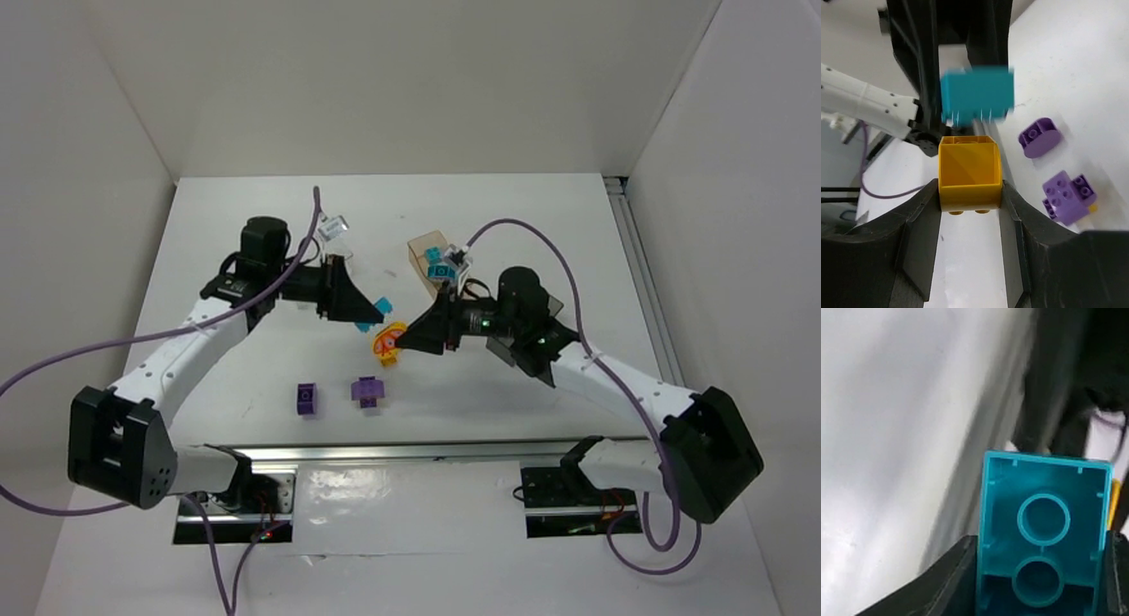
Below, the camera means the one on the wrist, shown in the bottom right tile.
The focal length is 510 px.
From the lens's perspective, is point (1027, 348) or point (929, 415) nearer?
point (929, 415)

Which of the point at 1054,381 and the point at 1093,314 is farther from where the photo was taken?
the point at 1093,314

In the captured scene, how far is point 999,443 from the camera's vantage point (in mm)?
525

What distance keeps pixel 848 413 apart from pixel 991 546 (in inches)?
11.82

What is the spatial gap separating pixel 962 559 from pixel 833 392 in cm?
30.8

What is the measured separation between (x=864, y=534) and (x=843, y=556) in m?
0.02

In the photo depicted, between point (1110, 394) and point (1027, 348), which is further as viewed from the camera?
point (1027, 348)

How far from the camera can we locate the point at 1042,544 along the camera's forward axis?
12.5 cm

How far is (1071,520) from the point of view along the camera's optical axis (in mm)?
129

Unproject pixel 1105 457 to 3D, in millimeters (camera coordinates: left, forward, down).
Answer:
(-171, 659, -5)

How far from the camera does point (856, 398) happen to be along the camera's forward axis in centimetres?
41.7

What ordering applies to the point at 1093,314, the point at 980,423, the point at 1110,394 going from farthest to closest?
1. the point at 980,423
2. the point at 1110,394
3. the point at 1093,314

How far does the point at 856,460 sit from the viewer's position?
402 millimetres

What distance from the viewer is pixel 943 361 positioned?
497 mm

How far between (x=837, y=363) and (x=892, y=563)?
6.28 inches

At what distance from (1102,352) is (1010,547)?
0.380 ft

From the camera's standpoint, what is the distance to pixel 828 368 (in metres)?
0.41

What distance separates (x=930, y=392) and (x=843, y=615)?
8.26 inches

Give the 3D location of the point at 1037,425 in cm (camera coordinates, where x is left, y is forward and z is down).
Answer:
(-2.3, 18.4, -1.3)

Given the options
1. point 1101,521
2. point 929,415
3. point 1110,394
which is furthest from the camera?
point 929,415

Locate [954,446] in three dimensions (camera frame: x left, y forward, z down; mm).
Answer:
(18, 480, -14)

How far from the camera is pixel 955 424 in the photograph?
1.601 feet

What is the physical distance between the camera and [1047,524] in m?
0.13
